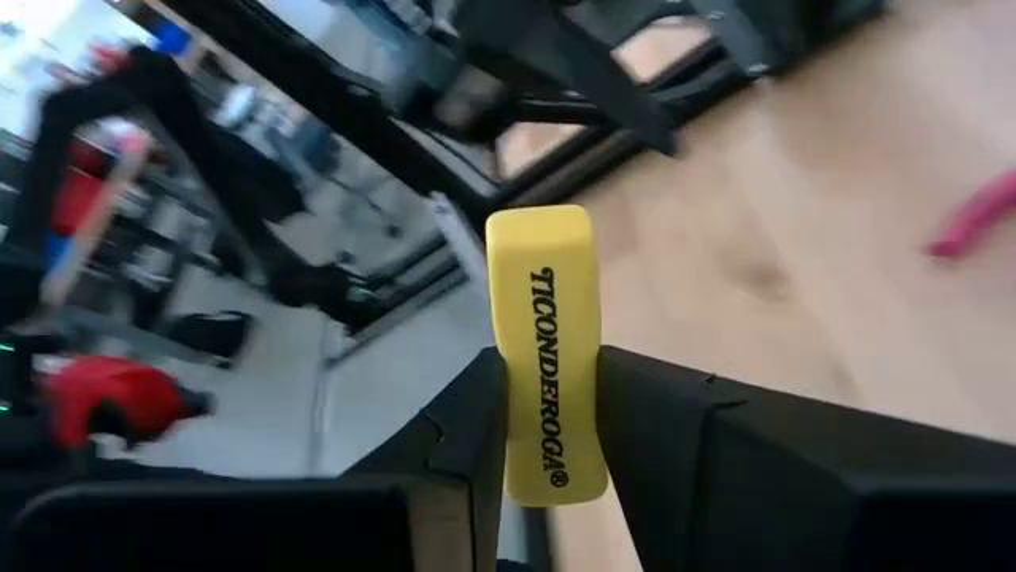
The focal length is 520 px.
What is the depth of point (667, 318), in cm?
42.3
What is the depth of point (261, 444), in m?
2.59
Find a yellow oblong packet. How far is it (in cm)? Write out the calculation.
Location: (546, 358)
Endpoints: (538, 206), (559, 506)
Span in pixels = √((559 − 538)² + (506 − 206)²) = 301 px
True span ≈ 5.9 cm
Distance from the camera = focal length × true span ÷ span in pixels = 520 × 5.9 ÷ 301 = 10.2 cm
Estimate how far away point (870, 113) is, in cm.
38.8
